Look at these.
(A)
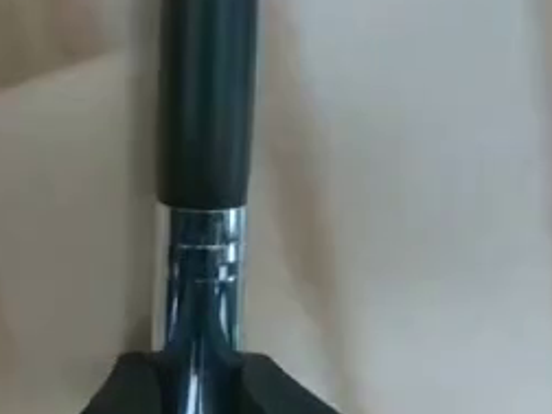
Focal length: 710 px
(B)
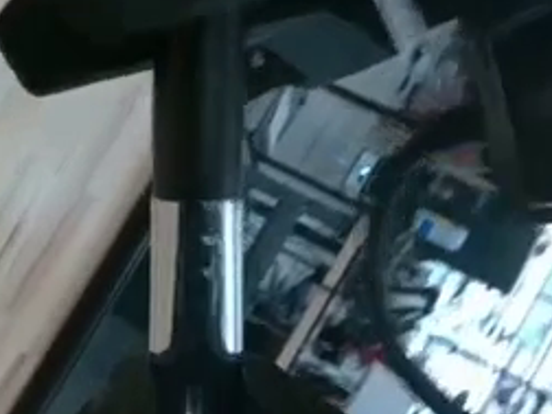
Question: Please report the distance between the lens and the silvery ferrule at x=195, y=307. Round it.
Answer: It's roughly 10 cm from the lens.

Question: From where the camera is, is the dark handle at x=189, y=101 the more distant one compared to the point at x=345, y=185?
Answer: Nope

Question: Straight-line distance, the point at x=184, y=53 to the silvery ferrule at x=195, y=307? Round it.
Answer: I get 3 cm.

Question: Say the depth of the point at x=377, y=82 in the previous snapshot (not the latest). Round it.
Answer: Looks like 11 cm.

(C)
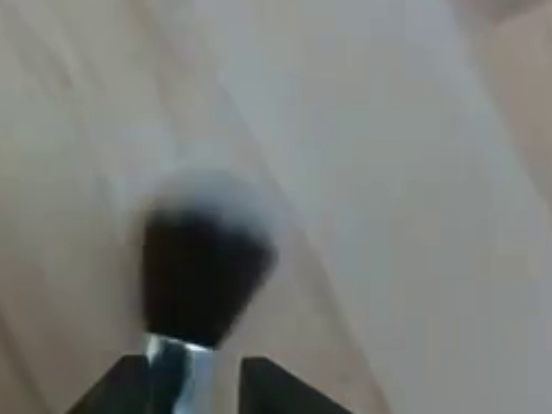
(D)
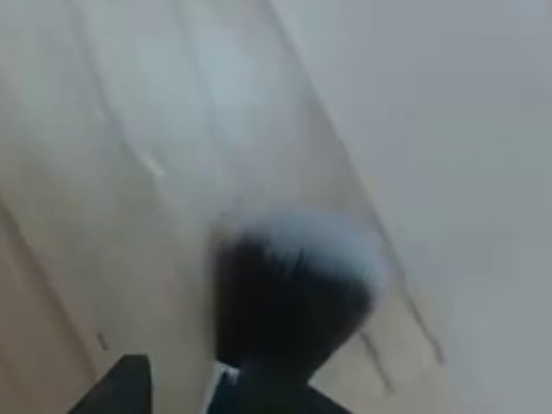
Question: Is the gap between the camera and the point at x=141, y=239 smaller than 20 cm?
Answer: Yep

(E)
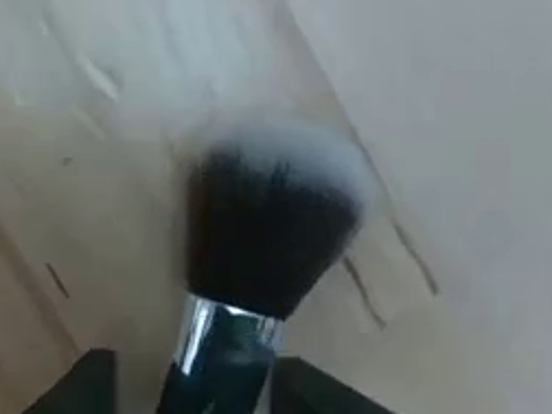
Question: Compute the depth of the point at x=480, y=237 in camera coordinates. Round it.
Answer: Around 11 cm.

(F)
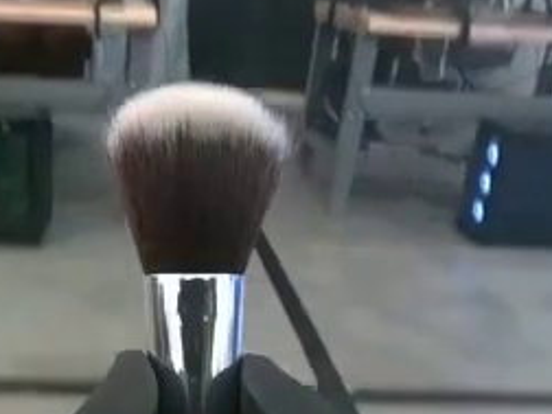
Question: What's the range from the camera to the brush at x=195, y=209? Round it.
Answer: Looks like 10 cm.

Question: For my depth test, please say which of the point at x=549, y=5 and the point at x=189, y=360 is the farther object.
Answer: I think the point at x=549, y=5.

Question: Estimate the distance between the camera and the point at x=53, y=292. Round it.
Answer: I'd say 218 cm.

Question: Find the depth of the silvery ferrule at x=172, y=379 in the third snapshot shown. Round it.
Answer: The depth is 12 cm.

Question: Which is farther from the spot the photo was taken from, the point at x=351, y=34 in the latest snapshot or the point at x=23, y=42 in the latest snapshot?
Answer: It's the point at x=351, y=34 in the latest snapshot.

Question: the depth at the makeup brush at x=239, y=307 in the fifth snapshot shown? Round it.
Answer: 10 cm, roughly.

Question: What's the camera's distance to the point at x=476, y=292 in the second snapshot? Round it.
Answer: I'd estimate 326 cm.

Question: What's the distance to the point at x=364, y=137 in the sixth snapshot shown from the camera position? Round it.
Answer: The point at x=364, y=137 in the sixth snapshot shown sits about 337 cm away.

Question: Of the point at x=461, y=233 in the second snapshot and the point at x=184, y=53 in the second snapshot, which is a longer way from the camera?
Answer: The point at x=461, y=233 in the second snapshot, it's more distant.

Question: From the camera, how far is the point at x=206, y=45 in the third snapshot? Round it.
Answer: Maybe 13 cm.

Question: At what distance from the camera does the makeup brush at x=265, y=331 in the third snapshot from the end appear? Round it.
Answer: 12 cm.

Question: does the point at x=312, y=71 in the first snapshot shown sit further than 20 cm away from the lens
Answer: Nope

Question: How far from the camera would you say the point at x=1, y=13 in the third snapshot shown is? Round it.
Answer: Depth: 12 cm.

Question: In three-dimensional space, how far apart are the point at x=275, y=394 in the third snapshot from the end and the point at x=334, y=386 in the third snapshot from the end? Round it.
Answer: About 3 cm.

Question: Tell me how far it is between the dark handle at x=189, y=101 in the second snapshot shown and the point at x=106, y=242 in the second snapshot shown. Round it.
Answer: It comes to 44 cm.

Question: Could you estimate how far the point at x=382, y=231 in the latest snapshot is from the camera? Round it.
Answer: Somewhere near 309 cm.

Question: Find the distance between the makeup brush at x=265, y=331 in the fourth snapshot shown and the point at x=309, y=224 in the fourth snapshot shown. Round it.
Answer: Looks like 2 cm.

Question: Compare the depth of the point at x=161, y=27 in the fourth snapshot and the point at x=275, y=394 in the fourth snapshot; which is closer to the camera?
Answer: The point at x=275, y=394 in the fourth snapshot is in front.

